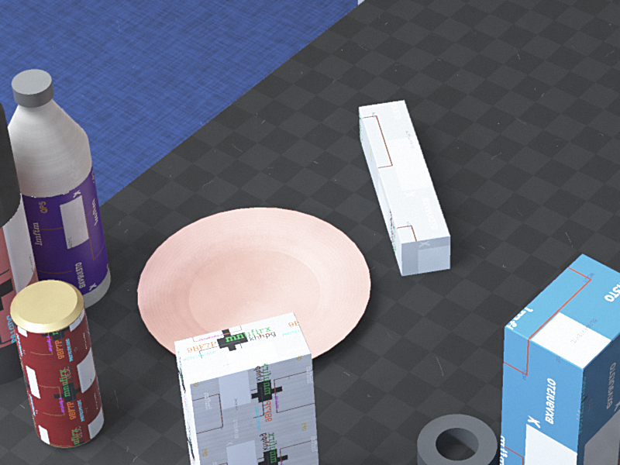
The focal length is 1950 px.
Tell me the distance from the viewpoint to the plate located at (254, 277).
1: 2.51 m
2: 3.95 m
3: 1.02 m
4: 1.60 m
4
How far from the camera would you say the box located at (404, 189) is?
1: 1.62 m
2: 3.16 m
1
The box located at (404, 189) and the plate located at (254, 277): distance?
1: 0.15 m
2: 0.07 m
1
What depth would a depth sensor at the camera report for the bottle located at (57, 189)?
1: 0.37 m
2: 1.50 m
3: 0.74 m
2
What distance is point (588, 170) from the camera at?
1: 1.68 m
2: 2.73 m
1
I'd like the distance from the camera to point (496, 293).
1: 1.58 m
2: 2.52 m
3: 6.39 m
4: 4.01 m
1
